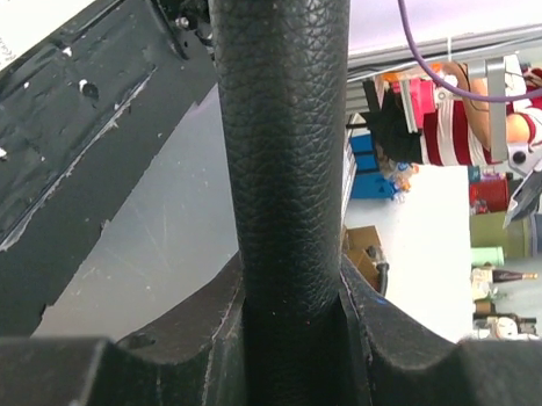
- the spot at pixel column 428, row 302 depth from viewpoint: 227.1 cm.
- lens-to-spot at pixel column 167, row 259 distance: 44.0 cm.
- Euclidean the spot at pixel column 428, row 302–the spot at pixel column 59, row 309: 220.5 cm.
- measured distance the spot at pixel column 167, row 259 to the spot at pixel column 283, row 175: 37.8 cm.
